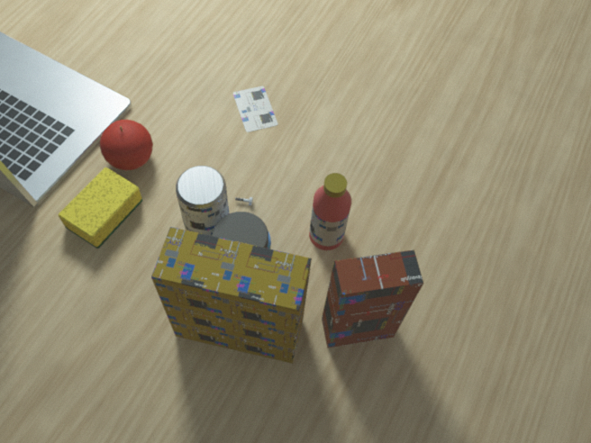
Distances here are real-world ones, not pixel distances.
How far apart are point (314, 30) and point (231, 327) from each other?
61.2 cm

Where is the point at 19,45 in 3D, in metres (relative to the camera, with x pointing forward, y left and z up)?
(1.068, 0.468, 0.299)

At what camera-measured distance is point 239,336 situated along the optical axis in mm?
786

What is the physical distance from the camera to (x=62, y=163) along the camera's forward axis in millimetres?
960

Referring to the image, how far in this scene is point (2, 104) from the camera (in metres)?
1.007

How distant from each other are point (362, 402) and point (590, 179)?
527 millimetres

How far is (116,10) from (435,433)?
888mm

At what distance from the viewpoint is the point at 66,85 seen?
40.62 inches

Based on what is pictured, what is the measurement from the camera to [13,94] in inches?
40.11

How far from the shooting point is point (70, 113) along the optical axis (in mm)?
1006

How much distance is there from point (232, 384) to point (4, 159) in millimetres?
489

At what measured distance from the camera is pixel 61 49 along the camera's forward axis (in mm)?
1084

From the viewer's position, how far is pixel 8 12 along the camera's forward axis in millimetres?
1119

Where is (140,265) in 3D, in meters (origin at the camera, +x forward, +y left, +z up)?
(0.899, 0.219, -0.062)

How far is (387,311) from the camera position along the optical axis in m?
0.759

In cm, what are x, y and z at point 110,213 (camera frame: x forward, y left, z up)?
(89.3, 26.1, 1.1)
